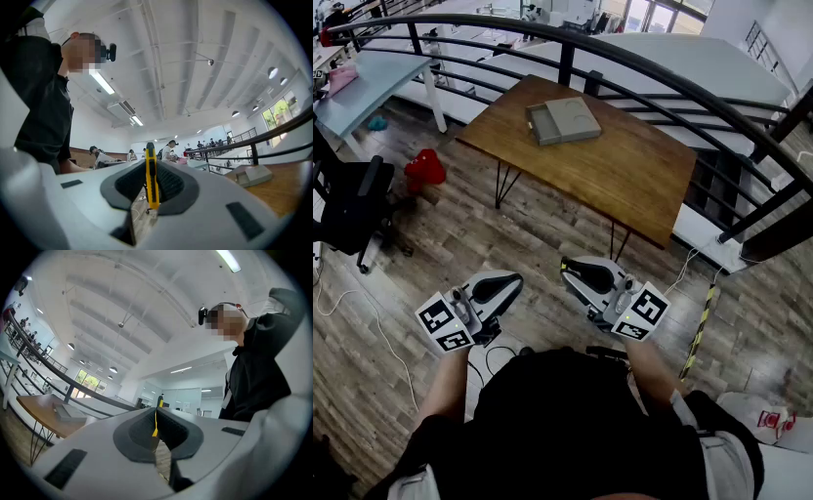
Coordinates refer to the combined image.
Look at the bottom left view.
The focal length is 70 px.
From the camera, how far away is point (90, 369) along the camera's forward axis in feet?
17.31

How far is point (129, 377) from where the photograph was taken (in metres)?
5.29

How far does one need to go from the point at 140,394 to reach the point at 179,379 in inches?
91.26

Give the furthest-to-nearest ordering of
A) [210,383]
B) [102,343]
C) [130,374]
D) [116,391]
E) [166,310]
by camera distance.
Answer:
[116,391]
[130,374]
[102,343]
[210,383]
[166,310]

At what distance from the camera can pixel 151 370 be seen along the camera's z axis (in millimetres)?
2809

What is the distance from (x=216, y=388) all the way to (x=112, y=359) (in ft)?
21.34

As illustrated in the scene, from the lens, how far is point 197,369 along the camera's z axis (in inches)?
131.02

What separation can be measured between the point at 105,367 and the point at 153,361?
5.21m

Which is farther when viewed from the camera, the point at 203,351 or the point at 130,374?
the point at 130,374

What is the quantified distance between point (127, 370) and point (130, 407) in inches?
207.97

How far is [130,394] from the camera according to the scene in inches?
159.54

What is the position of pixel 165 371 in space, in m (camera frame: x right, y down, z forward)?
(0.294, -0.069, 2.256)

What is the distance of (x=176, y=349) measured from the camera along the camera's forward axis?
214.4 cm

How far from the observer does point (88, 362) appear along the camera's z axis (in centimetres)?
520.3

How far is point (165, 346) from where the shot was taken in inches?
112.17

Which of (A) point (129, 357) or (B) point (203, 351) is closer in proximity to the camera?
(B) point (203, 351)

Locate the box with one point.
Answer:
(68,412)

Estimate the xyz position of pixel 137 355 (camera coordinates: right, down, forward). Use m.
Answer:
(-1.152, -1.160, 4.514)
